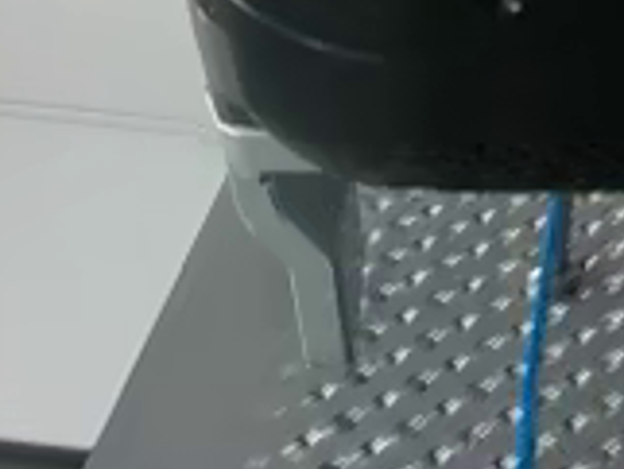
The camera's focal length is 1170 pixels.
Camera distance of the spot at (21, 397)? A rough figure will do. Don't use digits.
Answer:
One hundred twenty-nine centimetres.
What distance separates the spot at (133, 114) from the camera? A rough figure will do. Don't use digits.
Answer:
One hundred sixty-five centimetres.
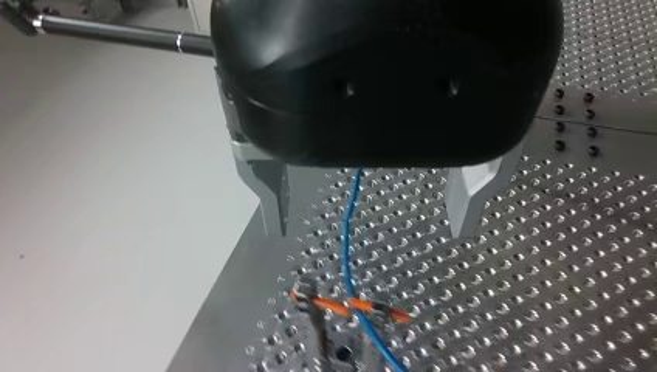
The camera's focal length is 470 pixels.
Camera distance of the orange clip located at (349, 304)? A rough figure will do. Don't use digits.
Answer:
Thirty-three centimetres.
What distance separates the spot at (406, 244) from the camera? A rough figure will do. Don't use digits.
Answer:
Thirty-eight centimetres.
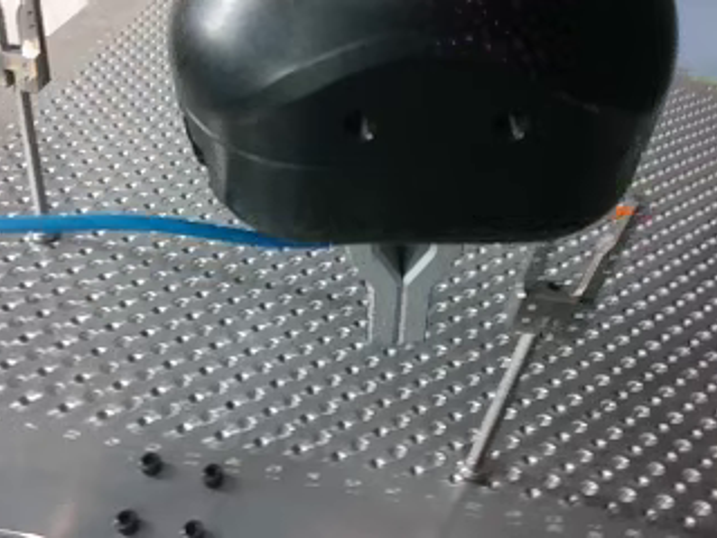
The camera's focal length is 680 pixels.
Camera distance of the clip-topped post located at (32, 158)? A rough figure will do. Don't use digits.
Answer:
Forty centimetres.
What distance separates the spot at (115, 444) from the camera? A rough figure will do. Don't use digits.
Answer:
Thirty-three centimetres.
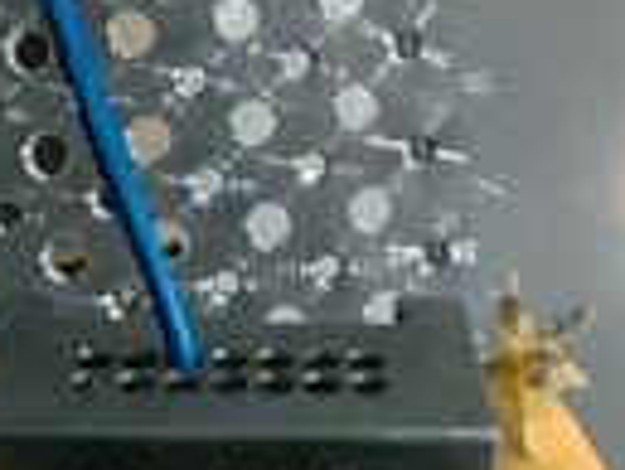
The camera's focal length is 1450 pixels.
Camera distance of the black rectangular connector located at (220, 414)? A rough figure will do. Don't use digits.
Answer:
Eleven centimetres.
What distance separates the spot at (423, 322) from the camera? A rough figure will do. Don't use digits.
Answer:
Thirteen centimetres.
